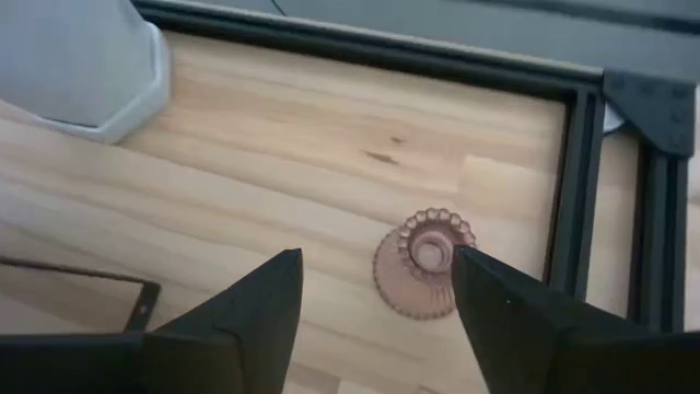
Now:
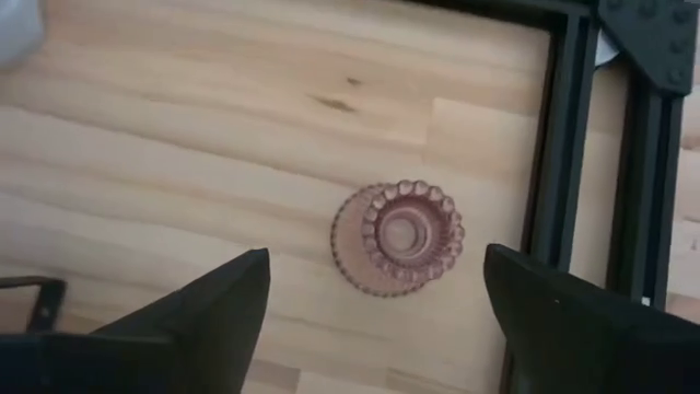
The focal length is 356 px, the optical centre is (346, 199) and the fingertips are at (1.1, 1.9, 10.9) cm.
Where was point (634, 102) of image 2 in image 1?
[645, 163]
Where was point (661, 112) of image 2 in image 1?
[667, 170]
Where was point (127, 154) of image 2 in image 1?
[220, 191]
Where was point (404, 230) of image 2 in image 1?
[433, 254]
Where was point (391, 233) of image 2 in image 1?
[422, 255]
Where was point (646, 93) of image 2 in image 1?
[653, 155]
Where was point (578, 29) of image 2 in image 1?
[586, 102]
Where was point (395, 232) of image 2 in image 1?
[426, 255]
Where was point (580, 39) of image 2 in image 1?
[588, 110]
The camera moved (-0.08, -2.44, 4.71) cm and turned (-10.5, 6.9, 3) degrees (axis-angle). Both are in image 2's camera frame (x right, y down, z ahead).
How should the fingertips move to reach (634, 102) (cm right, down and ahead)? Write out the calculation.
In image 1: (645, 163)
Lens distortion: small
Without the rotation = (645, 163) rotated by (10.5, -6.9, -3) degrees = (584, 87)
Parallax in x = 584 - 634 = -50 px
Pixels from centre = 584 - 346 = 238 px
Depth = (focal length * move right - pixels from centre * move ahead) / parallax = (356 * (-0.08) - 238 * 4.71) / (-50) = (-28.48 - 1120.98) / (-50) = -1149.46 / (-50) = 23.0 cm
Right of the camera: about 18.9 cm
Down from the camera: about -6.4 cm
Offset = (right, down, depth) - fingertips = (18.9, -6.4, 23.0) - (1.1, 1.9, 10.9) = (17.8, -8.3, 12.1) cm
Between the fingers? no
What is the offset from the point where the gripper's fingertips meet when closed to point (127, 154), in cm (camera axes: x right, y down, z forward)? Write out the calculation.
In image 1: (220, 191)
Lens distortion: small
Without the rotation = (220, 191) rotated by (10.5, -6.9, -3) degrees = (164, 131)
Parallax in x = 164 - 127 = 37 px
Pixels from centre = 164 - 346 = -182 px
Depth = (focal length * move right - pixels from centre * move ahead) / parallax = (356 * (-0.08) - (-182) * 4.71) / 37 = (-28.48 - (-857.22)) / 37 = 828.74 / 37 = 22.4 cm
Right of the camera = (x - centre x) * depth / focal length = (127 - 346) * 22.4 / 356 = -13.8 cm
Down from the camera = (y - centre y) * depth / focal length = (154 - 199) * 22.4 / 356 = -2.8 cm
Offset = (right, down, depth) - fingertips = (-13.8, -2.8, 22.4) - (1.1, 1.9, 10.9) = (-14.9, -4.7, 11.5) cm
Between the fingers? no
